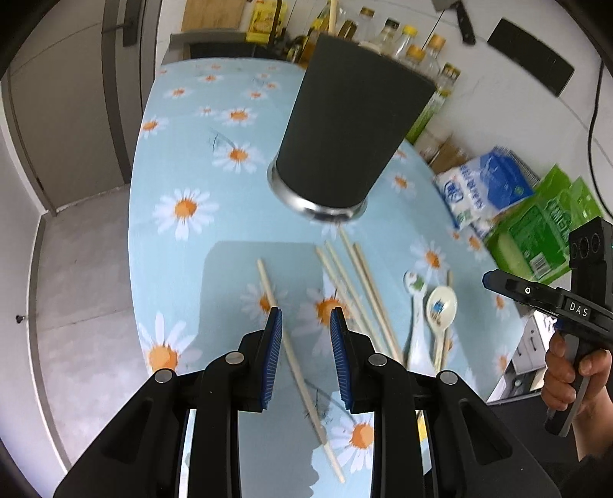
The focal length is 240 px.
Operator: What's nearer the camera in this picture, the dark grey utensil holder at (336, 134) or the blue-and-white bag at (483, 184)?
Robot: The dark grey utensil holder, by the look of it.
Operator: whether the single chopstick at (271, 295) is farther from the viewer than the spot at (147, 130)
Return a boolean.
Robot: False
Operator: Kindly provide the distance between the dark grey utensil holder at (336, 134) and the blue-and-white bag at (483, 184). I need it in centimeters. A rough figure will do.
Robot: ~30 cm
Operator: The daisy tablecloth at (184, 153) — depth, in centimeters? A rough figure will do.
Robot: I'd say 23 cm.
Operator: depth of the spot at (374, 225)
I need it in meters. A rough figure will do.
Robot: 0.26 m.
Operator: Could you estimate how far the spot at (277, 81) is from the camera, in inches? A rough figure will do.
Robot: The spot at (277, 81) sits about 17 in away.
